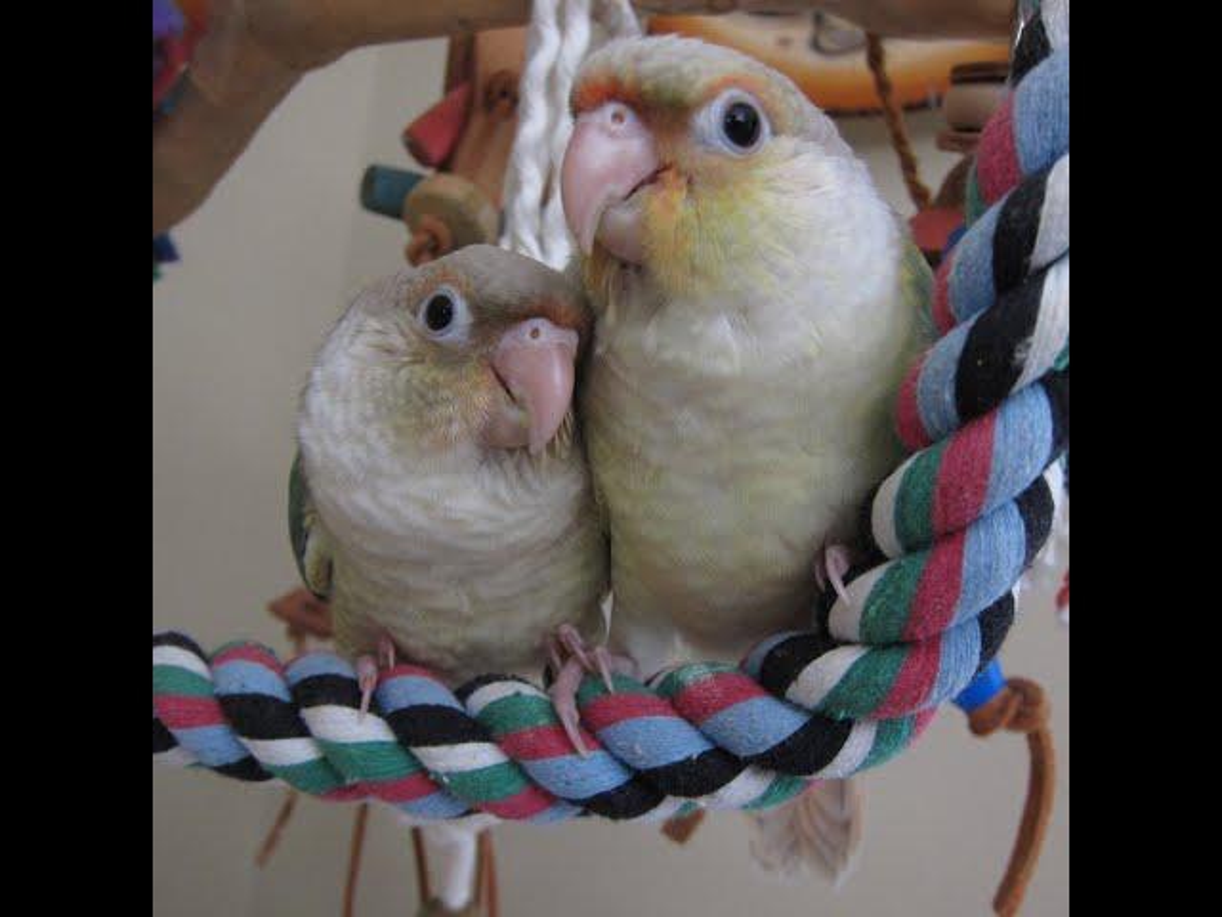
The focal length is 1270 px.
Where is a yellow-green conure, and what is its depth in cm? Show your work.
Pixel: (734, 352)
Edges: (699, 42), (774, 862)
Apparent span = √((774 − 699)² + (862 − 42)²) = 823 px
Real span ≈ 17.0 cm
Distance from the camera = focal length × real span / apparent span = 1270 × 17.0 / 823 = 26.2 cm
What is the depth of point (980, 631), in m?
0.231
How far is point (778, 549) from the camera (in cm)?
27.0
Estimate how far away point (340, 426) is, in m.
0.297
